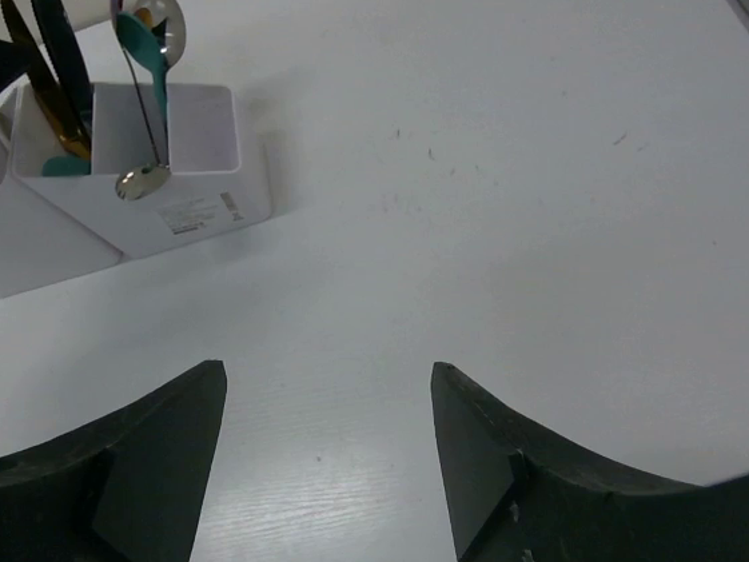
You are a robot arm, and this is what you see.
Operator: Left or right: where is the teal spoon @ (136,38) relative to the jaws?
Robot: left
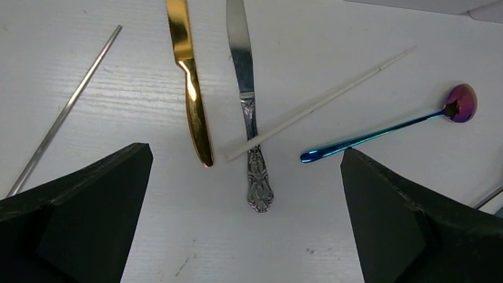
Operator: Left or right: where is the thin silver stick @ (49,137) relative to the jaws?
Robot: left
